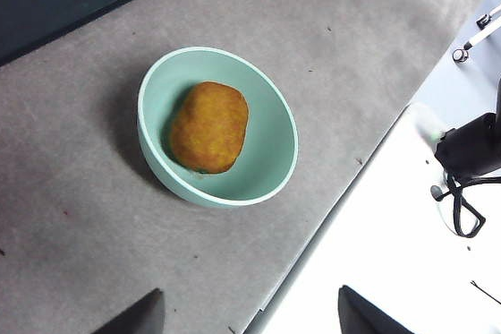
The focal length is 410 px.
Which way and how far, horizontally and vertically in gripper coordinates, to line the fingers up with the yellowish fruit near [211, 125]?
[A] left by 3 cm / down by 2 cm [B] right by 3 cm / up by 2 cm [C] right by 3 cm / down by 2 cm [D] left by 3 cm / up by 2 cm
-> [D]
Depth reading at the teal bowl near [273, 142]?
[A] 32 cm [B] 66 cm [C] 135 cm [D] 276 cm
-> [A]
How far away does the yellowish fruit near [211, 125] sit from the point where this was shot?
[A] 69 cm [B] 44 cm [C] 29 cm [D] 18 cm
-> [C]
